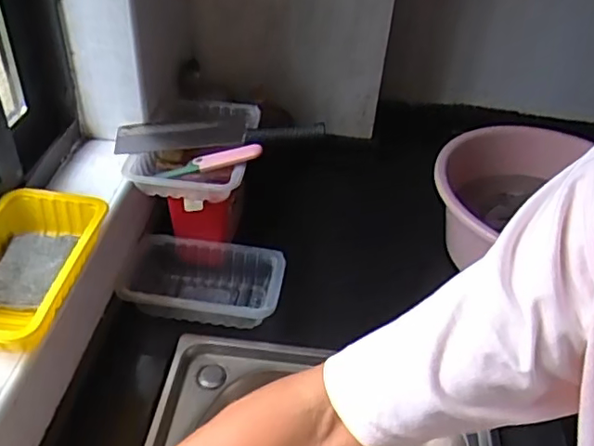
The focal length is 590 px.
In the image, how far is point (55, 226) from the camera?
0.709 m

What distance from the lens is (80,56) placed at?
78.3cm

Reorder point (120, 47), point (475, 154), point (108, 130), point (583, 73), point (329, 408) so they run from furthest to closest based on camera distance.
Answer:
point (583, 73)
point (475, 154)
point (108, 130)
point (120, 47)
point (329, 408)

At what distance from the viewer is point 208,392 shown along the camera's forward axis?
754mm

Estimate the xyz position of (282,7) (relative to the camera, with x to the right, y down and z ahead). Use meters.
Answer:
(-0.025, -0.368, 1.013)

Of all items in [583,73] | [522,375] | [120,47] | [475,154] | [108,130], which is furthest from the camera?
[583,73]

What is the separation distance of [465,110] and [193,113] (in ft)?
1.954

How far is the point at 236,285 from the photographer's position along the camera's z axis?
87.2 centimetres

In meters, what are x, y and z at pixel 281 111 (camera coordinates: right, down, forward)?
(-0.028, -0.204, 1.091)

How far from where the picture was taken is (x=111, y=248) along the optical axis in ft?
2.762

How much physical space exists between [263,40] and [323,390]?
787 millimetres

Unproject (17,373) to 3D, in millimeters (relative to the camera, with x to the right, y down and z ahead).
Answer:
(-270, 145, 570)

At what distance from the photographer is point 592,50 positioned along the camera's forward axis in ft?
3.434

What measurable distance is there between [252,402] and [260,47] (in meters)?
0.778

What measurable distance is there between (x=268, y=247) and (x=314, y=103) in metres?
0.415

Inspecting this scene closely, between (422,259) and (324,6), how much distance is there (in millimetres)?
462

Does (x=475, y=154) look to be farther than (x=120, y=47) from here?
Yes

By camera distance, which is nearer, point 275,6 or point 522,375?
point 522,375

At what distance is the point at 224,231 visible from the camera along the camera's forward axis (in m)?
0.857

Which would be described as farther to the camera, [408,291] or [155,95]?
[155,95]

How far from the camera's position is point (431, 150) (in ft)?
3.671

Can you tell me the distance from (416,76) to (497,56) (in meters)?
0.164

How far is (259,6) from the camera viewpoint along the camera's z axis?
99.1cm
